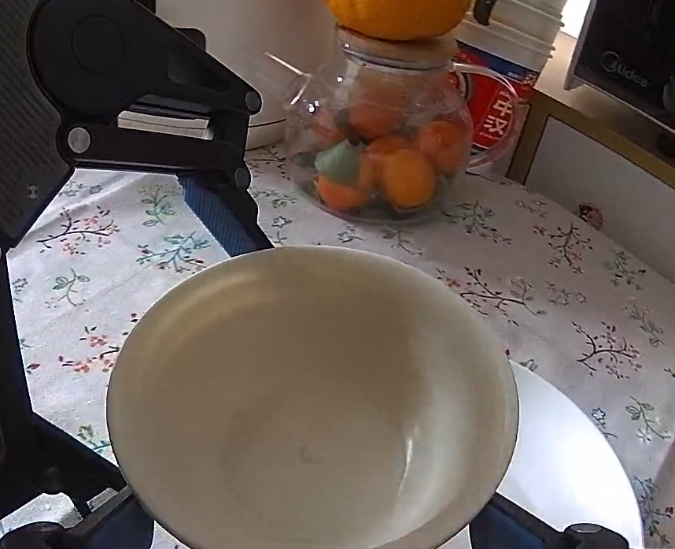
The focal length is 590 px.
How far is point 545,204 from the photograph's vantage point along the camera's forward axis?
469 millimetres

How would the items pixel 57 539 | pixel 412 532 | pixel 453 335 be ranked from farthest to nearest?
pixel 453 335 > pixel 412 532 > pixel 57 539

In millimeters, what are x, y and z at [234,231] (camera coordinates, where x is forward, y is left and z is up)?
(189, 33, 14)

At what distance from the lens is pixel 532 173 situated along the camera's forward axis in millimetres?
526

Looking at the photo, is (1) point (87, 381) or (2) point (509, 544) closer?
(2) point (509, 544)

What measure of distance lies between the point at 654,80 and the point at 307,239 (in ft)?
0.919

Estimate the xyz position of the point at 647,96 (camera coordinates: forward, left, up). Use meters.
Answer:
(0.377, -0.228, 0.138)

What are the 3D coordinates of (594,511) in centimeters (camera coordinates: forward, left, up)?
(22.4, -11.5, -10.0)

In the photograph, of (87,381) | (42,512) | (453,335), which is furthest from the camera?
(87,381)

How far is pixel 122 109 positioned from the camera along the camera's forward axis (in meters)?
0.148

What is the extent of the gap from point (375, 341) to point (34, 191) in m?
0.100

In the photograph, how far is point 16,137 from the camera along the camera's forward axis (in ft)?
0.408

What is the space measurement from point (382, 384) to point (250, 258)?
0.052 m

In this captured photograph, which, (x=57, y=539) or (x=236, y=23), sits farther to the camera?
(x=236, y=23)

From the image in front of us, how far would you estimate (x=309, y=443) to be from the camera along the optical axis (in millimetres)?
146

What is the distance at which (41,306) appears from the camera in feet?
1.040

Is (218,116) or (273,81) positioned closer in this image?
(218,116)

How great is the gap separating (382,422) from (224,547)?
0.057 meters

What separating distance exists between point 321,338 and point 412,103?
0.260 metres

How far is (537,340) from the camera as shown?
13.99 inches

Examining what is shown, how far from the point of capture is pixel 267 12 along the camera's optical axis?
39.5 centimetres

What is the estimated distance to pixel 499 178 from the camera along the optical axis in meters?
0.495

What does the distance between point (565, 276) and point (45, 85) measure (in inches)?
14.79
